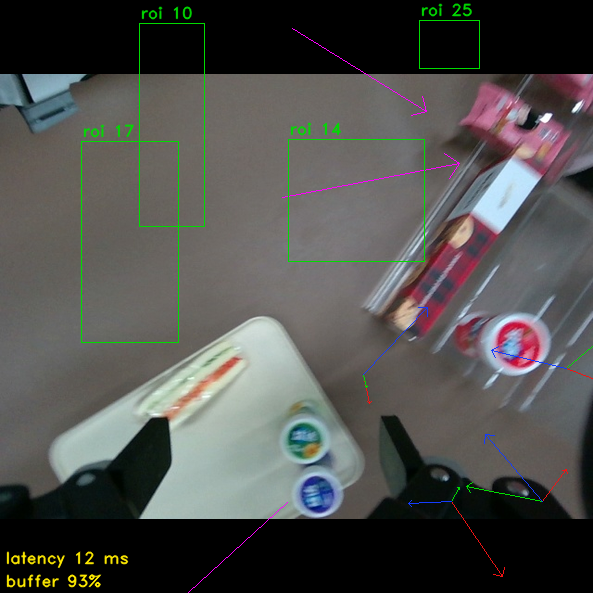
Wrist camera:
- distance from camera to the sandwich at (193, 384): 19 in
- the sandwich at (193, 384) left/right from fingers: left 6 in
